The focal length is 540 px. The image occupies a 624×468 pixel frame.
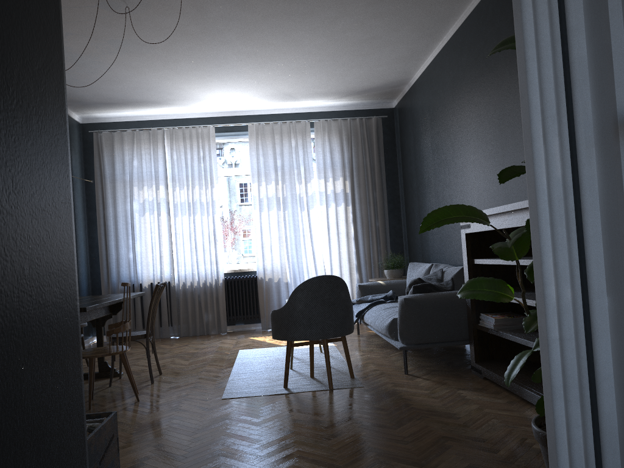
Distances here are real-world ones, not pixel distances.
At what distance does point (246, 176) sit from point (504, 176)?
5855mm

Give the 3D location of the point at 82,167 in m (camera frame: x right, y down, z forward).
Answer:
(-3.08, -1.00, 7.25)

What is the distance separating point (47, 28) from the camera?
67.2 inches

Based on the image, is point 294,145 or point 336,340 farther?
point 294,145

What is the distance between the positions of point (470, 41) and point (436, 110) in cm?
111

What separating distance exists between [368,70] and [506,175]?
4412 mm

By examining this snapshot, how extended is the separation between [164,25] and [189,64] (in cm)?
96

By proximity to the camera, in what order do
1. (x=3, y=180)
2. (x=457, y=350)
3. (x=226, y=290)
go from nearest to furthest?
(x=3, y=180) < (x=457, y=350) < (x=226, y=290)

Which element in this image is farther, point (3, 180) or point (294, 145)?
point (294, 145)

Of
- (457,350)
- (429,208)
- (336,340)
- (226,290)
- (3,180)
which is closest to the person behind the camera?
(3,180)

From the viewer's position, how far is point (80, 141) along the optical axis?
725 centimetres

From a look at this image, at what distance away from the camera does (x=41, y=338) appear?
1.52m

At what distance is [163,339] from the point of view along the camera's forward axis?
7.00m

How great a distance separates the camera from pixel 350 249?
7.29m

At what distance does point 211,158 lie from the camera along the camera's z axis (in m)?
7.18

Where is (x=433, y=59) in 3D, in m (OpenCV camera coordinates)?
(1.29, -1.95, 5.74)

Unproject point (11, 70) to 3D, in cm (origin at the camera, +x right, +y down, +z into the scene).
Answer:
(-80, -46, 144)

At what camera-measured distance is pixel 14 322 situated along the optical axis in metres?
1.36

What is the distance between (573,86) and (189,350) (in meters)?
5.73

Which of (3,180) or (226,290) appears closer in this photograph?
(3,180)

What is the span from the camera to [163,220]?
283 inches

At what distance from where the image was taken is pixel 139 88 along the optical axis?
6173mm

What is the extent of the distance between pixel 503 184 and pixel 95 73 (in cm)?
420
